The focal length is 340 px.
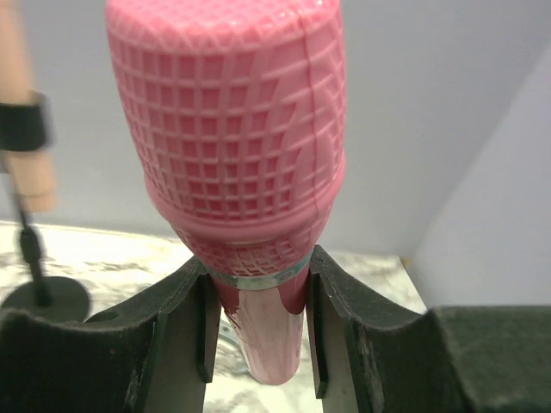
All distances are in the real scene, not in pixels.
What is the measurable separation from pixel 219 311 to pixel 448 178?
0.636m

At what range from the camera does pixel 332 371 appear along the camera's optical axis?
0.073 meters

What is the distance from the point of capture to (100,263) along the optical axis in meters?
0.551

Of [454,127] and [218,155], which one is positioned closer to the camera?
[218,155]

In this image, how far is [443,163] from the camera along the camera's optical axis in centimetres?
62.6

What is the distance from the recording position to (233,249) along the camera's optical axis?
0.273 ft

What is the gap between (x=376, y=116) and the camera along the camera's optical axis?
1.805ft

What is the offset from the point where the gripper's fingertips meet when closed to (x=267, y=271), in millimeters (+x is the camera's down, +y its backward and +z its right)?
(-2, 54, 3)

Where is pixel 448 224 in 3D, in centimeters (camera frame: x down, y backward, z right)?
(3.2, -68.5, 34.7)

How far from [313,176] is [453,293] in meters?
0.688

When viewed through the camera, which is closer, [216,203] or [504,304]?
[216,203]

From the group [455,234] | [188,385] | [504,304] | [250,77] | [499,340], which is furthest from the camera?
[455,234]

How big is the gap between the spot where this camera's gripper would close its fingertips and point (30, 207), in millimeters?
277

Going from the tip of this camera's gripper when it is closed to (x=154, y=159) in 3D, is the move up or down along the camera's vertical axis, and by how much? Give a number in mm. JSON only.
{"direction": "up", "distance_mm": 30}

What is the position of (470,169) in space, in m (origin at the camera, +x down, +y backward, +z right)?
(-0.073, -0.639, 0.367)

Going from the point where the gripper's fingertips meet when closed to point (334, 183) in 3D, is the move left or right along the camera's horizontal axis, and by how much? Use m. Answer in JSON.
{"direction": "right", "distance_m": 0.020}

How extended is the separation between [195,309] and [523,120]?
63.8cm

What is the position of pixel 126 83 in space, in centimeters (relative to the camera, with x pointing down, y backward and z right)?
(-2.3, -6.2, -2.8)

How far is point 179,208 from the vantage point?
0.251 feet

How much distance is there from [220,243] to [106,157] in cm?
53.0

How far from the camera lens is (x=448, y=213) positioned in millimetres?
687

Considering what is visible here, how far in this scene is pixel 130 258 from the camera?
57.4 centimetres

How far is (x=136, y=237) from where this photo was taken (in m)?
0.616

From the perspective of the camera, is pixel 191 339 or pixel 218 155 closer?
pixel 218 155

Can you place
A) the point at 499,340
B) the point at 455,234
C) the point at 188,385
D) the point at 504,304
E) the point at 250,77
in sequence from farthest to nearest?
1. the point at 455,234
2. the point at 504,304
3. the point at 188,385
4. the point at 250,77
5. the point at 499,340

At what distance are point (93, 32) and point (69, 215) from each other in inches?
12.57

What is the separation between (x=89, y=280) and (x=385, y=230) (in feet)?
1.832
